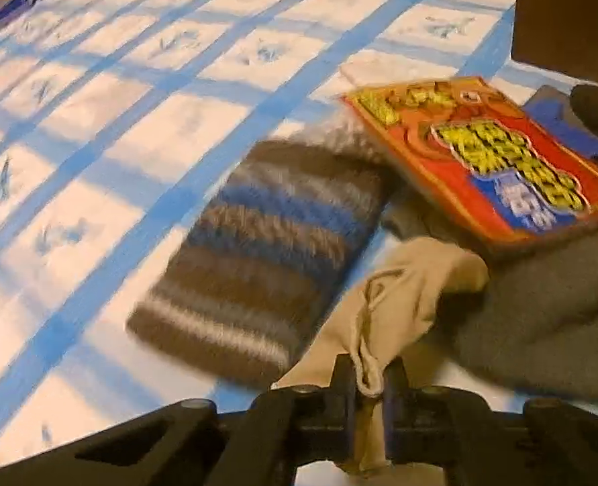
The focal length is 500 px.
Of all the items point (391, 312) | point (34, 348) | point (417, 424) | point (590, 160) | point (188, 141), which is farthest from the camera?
point (188, 141)

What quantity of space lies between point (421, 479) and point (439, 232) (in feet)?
0.353

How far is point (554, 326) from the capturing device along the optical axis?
0.183 m

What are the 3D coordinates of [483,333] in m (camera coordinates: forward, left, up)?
(0.192, -0.074, -0.037)

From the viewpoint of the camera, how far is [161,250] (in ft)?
0.937

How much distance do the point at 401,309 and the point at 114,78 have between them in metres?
0.400

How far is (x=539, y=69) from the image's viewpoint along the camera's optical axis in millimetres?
344

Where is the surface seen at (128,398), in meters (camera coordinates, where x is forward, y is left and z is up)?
(0.227, 0.085, -0.074)

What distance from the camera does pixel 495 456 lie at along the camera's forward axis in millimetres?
69

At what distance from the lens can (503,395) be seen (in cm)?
19.5

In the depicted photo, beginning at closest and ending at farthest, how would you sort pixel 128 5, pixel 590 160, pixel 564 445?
pixel 564 445
pixel 590 160
pixel 128 5

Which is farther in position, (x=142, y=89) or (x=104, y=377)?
(x=142, y=89)

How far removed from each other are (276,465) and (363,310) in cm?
8.0

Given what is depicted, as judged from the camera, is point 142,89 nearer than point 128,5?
Yes

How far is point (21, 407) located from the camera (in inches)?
9.14

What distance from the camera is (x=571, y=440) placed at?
0.071 meters

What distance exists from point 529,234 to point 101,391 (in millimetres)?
213

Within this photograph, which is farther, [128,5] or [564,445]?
[128,5]

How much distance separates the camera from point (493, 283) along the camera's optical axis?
0.192m

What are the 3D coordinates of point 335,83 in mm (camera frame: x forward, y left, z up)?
(366, -25, 120)

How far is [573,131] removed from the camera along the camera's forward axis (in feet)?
0.832

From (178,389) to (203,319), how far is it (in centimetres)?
3.6

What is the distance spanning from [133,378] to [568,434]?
0.686 ft
